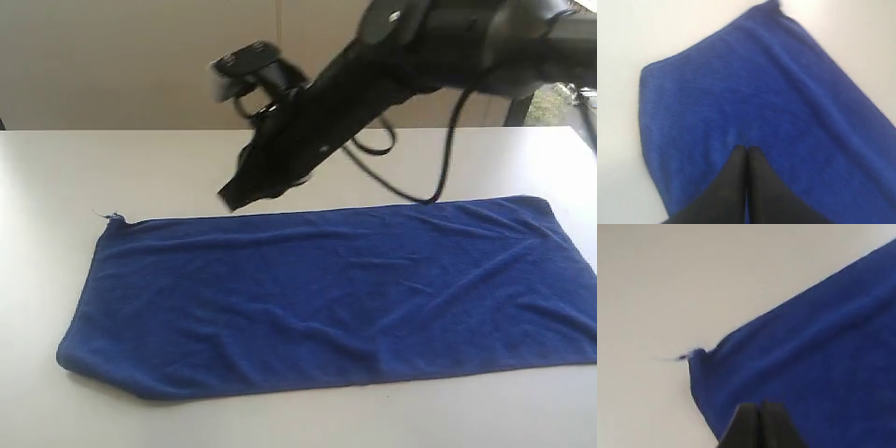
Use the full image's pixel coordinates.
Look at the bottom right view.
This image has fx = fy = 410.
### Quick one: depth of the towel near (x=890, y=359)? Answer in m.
Close to 0.414 meters.

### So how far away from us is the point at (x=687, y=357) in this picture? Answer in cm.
I'd estimate 44.7 centimeters.

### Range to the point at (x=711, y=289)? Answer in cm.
Looks like 49.1 centimeters.

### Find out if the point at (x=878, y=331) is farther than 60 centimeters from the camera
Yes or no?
No.

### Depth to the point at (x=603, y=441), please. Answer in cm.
About 40.9 centimeters from the camera.

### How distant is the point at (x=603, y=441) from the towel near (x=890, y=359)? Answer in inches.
About 11.5 inches, straight-line.

